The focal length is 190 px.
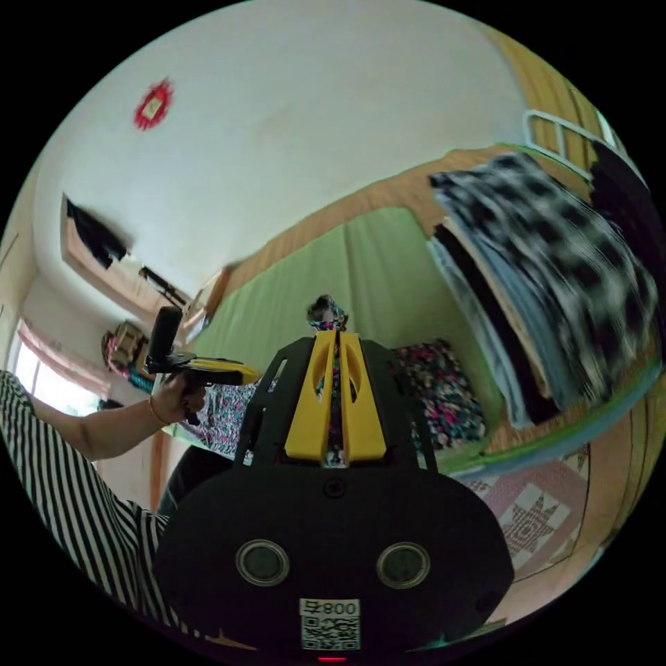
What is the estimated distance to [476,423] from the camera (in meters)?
0.17

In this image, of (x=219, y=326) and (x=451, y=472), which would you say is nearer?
(x=451, y=472)

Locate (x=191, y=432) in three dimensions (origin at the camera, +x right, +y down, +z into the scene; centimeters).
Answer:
(-44.8, 28.7, 47.2)

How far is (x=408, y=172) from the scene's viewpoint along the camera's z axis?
505 millimetres

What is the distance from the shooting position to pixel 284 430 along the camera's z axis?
0.210 ft

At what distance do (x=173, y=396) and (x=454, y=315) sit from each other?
0.43 metres

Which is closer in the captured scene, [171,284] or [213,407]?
[213,407]

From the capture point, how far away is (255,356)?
45.1 cm

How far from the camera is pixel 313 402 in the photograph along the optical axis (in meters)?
0.07

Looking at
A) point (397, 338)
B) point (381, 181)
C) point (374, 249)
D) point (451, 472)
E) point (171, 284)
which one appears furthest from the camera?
point (171, 284)

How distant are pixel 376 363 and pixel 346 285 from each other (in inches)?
12.85

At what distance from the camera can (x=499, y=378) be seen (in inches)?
7.16

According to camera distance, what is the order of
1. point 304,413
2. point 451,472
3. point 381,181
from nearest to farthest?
1. point 304,413
2. point 451,472
3. point 381,181

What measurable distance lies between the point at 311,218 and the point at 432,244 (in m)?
0.54

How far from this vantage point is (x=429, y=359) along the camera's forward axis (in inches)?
9.45

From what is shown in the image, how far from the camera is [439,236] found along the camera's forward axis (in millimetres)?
260

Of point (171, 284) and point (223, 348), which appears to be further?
point (171, 284)

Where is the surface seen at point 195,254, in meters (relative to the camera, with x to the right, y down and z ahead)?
(-0.710, -0.437, 0.796)

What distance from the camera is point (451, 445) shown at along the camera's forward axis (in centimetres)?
18.0

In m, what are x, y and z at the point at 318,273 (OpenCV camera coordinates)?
(-0.041, -0.165, 0.467)

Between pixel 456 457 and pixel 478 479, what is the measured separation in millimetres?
49

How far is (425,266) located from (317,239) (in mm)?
372
